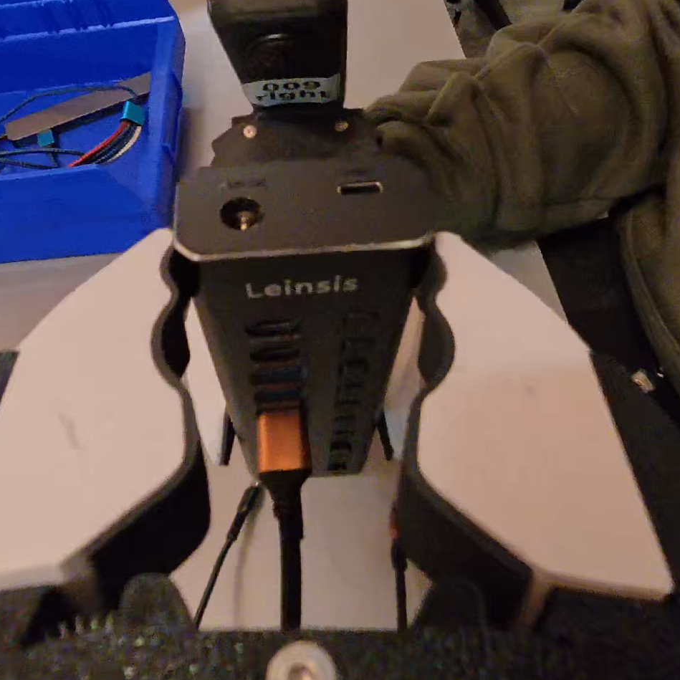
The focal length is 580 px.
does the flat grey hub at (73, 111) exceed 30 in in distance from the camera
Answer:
Nope
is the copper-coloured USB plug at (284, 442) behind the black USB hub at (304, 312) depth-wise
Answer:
Yep
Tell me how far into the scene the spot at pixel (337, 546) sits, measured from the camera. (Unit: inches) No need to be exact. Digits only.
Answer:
13
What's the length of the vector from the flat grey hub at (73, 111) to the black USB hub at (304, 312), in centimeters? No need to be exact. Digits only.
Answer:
44
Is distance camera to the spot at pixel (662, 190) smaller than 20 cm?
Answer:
Nope
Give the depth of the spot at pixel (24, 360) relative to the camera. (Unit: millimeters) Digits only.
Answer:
86
